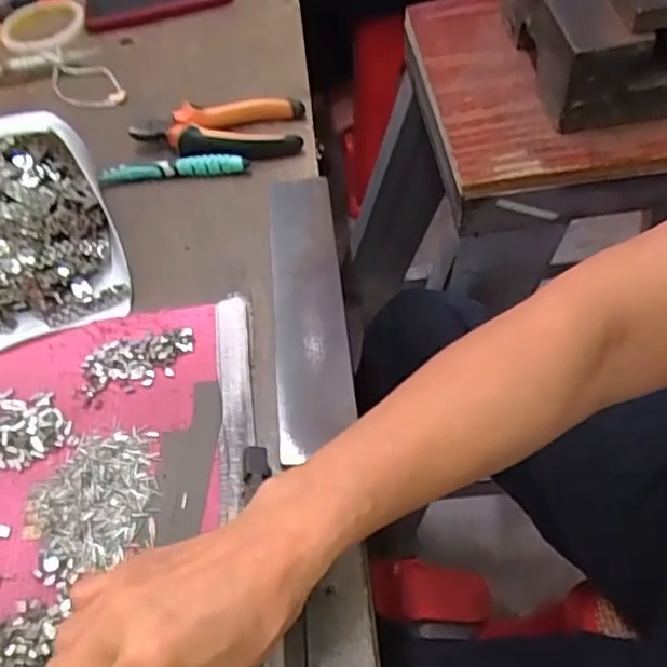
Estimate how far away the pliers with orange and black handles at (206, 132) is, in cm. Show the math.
Opposite edges: (130, 135), (300, 135)
Real size ≈ 14.9 cm
Apparent size = 300 - 130 = 170 px
Focal length ≈ 670 px
Depth = focal length × real size / apparent size = 670 × 14.9 / 170 = 58.7 cm
